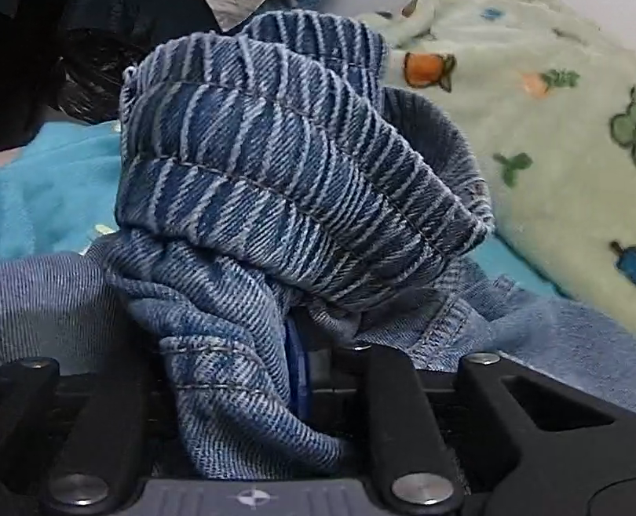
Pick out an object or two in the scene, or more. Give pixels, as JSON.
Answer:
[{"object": "jeans", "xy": [552, 332]}]

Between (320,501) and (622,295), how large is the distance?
516 mm

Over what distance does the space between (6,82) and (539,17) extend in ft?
2.447

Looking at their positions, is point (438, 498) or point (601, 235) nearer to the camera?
point (438, 498)

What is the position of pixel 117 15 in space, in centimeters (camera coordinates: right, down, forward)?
(-32.0, -38.8, 84.2)

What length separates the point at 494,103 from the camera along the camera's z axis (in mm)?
578

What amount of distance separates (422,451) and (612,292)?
1.625ft

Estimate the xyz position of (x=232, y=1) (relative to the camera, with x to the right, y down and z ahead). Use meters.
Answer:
(-0.115, -0.352, 0.743)

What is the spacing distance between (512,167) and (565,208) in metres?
0.067

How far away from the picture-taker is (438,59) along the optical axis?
591mm

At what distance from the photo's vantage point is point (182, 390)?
0.301ft

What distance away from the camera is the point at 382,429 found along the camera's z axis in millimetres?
75

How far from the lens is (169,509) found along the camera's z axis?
5.6cm

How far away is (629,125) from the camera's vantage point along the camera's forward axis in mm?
598

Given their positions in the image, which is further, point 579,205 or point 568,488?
point 579,205

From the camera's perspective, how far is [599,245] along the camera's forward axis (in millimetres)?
516

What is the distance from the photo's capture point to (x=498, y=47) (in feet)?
2.026
